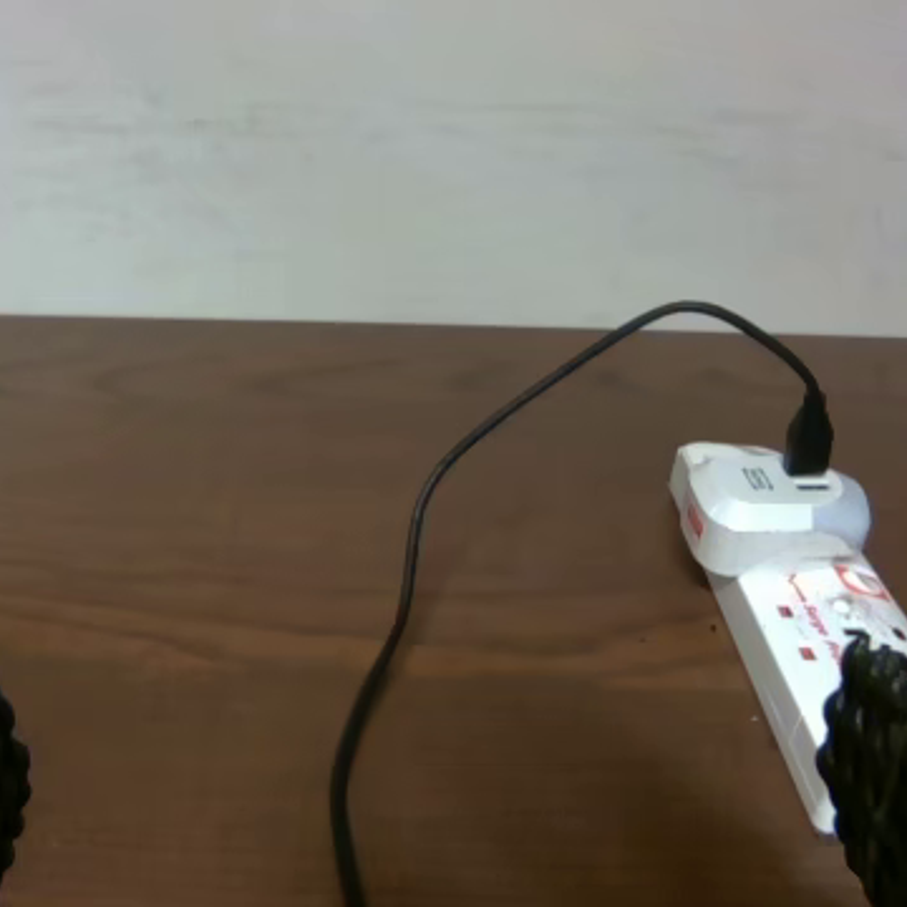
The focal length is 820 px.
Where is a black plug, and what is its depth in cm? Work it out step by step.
Location: (810, 437)
Edge pixels: (805, 474), (815, 391)
Span in the image = sqrt((815 - 805)^2 + (474 - 391)^2) = 84 px
Actual span ≈ 3.4 cm
Distance from the camera = focal length * actual span / span in the image = 820 * 3.4 / 84 = 33.2 cm
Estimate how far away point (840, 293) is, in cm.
59.4
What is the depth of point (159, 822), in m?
0.265
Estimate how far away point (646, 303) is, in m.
0.604
